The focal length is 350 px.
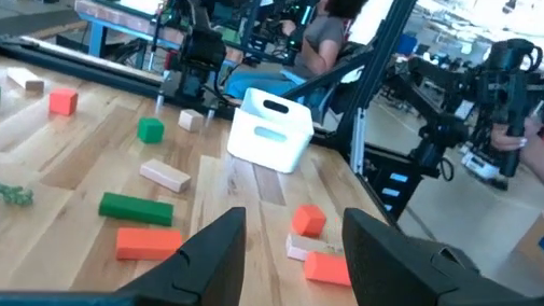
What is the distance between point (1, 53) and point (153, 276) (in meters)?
0.801

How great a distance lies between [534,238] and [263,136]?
2989 millimetres

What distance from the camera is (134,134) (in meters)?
0.549

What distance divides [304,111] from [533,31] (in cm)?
429.1

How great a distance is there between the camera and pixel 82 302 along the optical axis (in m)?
0.034

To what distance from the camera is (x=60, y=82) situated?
2.097 ft

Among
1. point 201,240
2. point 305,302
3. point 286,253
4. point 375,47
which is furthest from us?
point 375,47

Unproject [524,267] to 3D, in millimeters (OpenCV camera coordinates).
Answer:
(1814, 826, 2477)

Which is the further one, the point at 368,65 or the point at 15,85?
the point at 368,65

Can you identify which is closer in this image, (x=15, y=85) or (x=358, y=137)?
(x=15, y=85)

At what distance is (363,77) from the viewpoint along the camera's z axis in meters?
0.768

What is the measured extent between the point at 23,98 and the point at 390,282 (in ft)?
2.049

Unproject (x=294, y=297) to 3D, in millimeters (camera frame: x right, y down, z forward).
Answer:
(23, 146, 345)

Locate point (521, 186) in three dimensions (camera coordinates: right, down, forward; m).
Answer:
(3.224, 0.439, 4.482)

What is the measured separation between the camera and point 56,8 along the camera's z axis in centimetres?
491.3

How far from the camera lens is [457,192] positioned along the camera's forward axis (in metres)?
3.463

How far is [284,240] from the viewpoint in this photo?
1.404 feet

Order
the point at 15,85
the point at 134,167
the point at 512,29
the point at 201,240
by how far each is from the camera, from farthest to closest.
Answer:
the point at 512,29
the point at 15,85
the point at 134,167
the point at 201,240

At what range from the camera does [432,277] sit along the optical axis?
6.4 cm

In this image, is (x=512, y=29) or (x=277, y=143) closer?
(x=277, y=143)

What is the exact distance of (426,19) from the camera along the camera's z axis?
4065 mm

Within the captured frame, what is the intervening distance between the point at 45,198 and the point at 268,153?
335 millimetres

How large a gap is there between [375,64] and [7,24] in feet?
13.775
